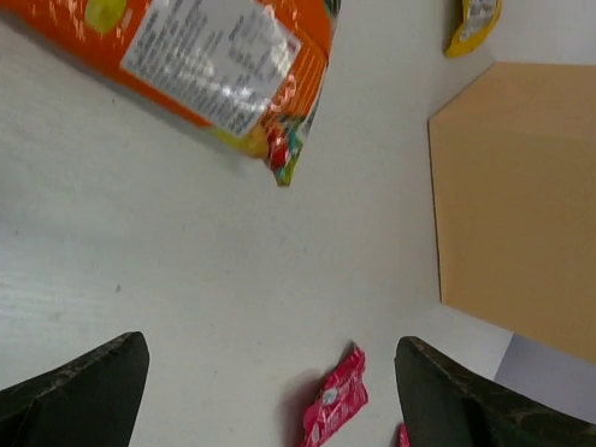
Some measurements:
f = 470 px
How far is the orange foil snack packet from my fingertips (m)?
0.119 m
